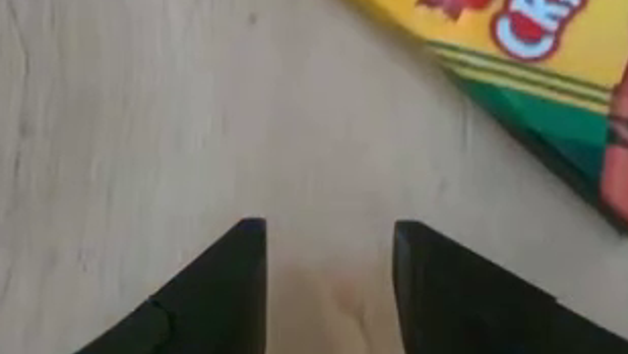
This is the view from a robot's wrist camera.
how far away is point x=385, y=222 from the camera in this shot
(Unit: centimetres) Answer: 12.9 cm
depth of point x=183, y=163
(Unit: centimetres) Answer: 13.1 cm
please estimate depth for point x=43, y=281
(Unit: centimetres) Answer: 12.7 cm
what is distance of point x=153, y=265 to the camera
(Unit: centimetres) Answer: 12.7 cm
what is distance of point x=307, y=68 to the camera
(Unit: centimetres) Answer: 13.5 cm
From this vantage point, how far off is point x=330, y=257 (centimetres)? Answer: 12.8 cm
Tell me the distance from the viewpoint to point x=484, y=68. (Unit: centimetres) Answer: 12.5 cm
